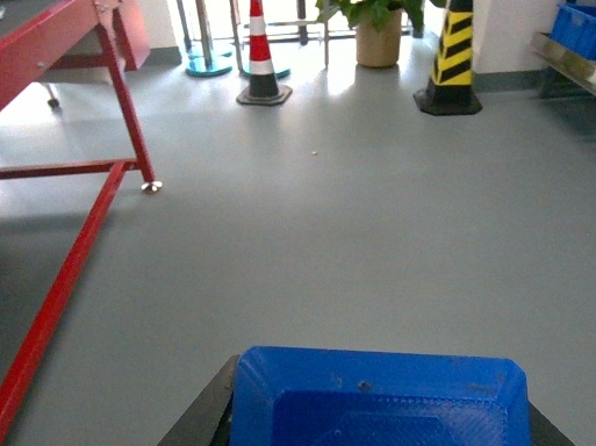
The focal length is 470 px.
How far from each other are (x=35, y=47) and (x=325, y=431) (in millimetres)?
1381

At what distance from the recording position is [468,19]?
2353 millimetres

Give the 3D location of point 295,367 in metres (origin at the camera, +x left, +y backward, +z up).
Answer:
(0.000, -0.068, -0.021)

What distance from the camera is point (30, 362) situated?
1193mm

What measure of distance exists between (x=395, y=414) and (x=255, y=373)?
0.069 feet

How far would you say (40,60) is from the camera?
121.6cm

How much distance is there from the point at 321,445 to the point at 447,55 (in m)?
2.673

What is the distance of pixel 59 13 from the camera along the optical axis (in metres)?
1.345

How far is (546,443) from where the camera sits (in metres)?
0.067

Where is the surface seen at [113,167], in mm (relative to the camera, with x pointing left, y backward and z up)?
(745, -1953, 220)

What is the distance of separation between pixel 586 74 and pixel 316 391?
8.044 feet

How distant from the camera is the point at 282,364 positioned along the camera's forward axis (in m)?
0.069

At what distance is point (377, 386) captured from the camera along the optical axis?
0.211 feet

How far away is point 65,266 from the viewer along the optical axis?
147.0 cm

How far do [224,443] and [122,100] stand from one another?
193.9 centimetres

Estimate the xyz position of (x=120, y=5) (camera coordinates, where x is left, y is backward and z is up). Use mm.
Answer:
(659, -1833, 810)

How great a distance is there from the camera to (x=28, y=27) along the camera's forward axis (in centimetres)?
119.5

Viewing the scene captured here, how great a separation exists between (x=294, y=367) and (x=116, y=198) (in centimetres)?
212.6
